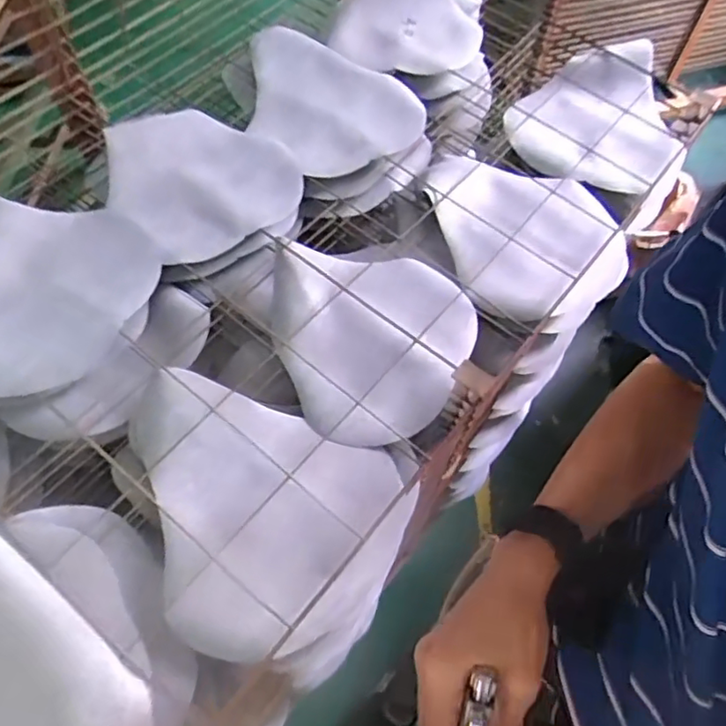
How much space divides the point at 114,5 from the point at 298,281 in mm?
467

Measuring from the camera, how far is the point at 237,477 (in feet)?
1.953

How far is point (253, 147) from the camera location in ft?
2.554

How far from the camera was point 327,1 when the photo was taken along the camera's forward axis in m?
1.014

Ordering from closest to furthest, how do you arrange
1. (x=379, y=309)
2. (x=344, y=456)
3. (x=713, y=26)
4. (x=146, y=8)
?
(x=344, y=456) → (x=379, y=309) → (x=146, y=8) → (x=713, y=26)

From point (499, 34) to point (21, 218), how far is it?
0.816m

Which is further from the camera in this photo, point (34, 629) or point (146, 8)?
point (146, 8)

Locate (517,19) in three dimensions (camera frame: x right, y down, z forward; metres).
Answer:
(0.262, -0.580, 0.997)

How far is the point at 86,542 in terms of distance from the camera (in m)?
0.546

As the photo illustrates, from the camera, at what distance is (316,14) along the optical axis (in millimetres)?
1004

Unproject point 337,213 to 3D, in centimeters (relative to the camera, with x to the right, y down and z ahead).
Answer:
(-3.3, -19.6, 77.4)

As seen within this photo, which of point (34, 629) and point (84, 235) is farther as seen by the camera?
point (84, 235)

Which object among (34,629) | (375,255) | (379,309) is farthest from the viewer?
(375,255)

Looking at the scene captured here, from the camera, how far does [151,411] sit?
638 millimetres

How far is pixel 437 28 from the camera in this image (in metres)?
0.943

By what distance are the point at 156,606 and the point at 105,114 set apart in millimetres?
683

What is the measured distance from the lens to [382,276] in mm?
710

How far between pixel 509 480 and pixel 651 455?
1199 mm

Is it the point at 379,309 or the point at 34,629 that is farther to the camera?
the point at 379,309

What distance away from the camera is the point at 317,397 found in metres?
0.626

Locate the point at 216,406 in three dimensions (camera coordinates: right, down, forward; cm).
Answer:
(-15.1, 4.5, 60.9)

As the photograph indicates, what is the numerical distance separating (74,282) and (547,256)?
562 millimetres

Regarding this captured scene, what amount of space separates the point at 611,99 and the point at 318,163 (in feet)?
1.516
